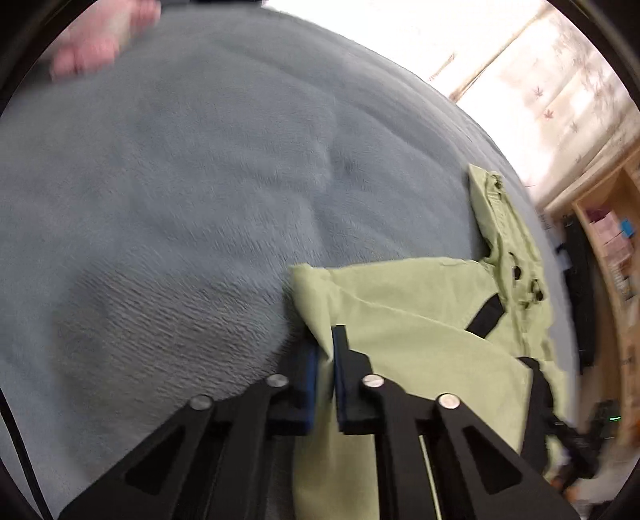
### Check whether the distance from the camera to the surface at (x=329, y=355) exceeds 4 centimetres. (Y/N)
Y

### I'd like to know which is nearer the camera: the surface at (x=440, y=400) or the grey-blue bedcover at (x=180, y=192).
the surface at (x=440, y=400)

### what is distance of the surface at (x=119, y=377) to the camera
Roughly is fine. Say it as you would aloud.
six centimetres

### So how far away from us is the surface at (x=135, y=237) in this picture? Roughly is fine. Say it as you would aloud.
nine centimetres

